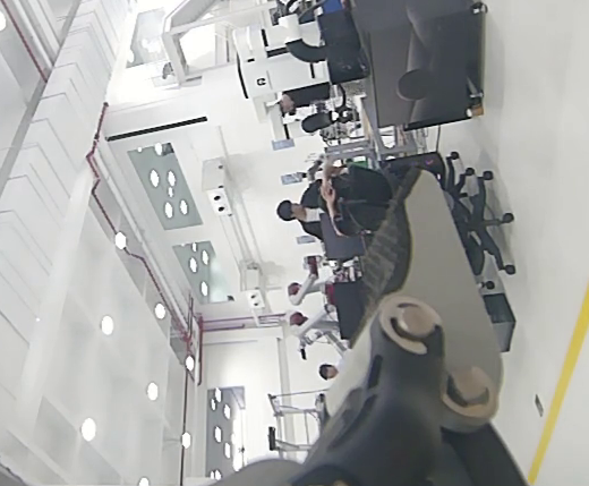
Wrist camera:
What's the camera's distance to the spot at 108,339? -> Close to 6.65 metres.
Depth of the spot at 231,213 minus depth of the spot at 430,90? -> Roughly 4.00 metres farther from the camera.
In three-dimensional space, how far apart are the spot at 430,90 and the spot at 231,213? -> That's roughly 4.31 metres.
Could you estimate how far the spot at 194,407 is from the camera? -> It's about 7.91 metres away.
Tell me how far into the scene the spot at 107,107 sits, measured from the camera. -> Approximately 6.33 metres.
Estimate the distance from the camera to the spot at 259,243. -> It's about 7.50 metres away.
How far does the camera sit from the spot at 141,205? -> That's 6.86 metres.
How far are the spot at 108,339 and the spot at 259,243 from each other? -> Looks like 2.34 metres.
